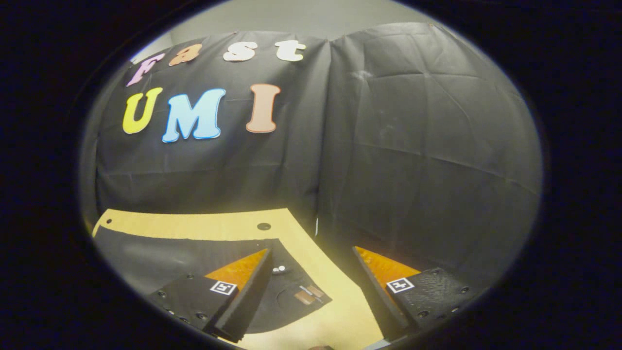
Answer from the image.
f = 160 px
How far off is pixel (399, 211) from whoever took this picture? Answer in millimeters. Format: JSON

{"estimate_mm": 515}

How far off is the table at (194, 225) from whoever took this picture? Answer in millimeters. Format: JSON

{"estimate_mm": 467}

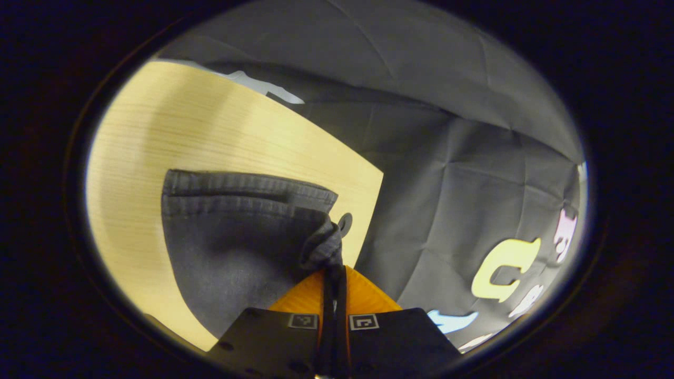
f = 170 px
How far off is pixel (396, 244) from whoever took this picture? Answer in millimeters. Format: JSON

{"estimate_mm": 598}

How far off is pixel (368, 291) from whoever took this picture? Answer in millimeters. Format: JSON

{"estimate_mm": 95}

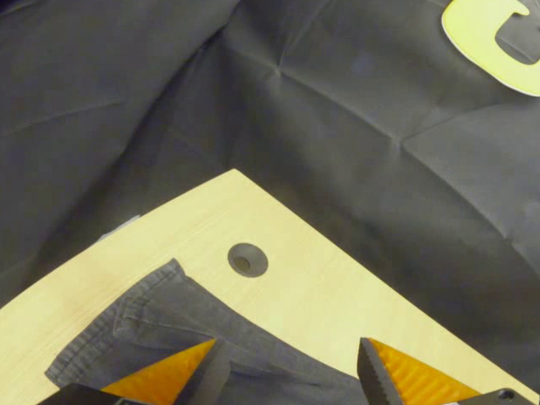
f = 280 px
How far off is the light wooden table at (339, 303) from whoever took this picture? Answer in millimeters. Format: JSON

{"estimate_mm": 410}

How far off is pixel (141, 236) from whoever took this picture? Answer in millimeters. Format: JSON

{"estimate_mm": 373}

